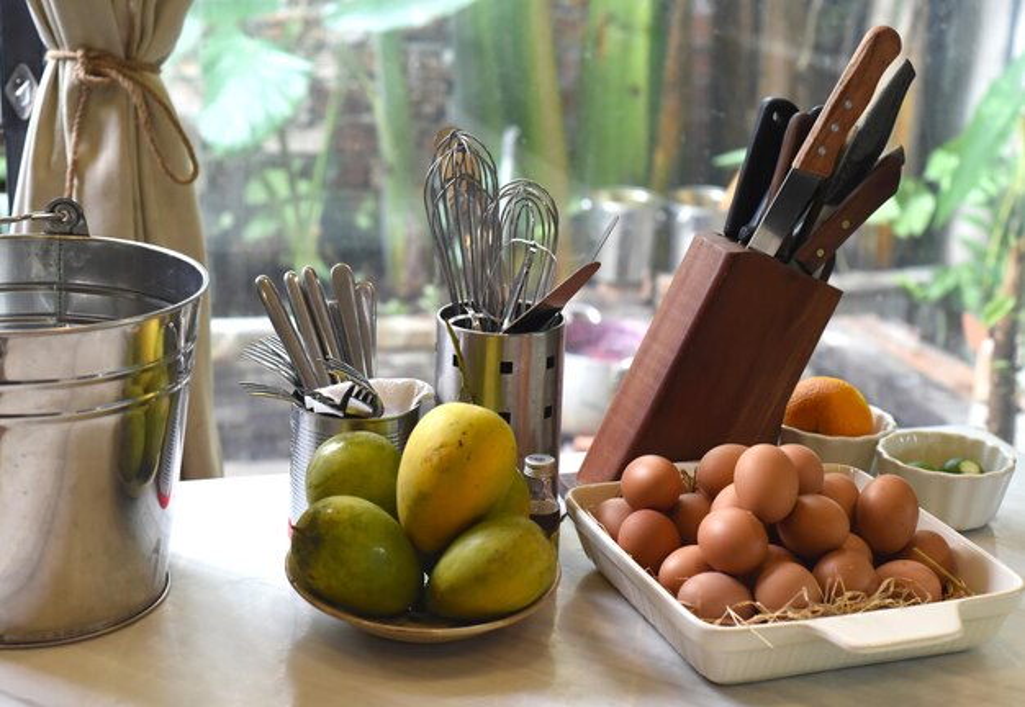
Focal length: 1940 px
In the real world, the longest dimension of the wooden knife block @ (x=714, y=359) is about 0.2 metres.
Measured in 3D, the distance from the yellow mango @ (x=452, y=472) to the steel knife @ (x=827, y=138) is 0.4 metres.
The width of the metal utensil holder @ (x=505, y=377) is 0.1 metres.
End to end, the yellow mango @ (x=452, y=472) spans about 0.1 metres.
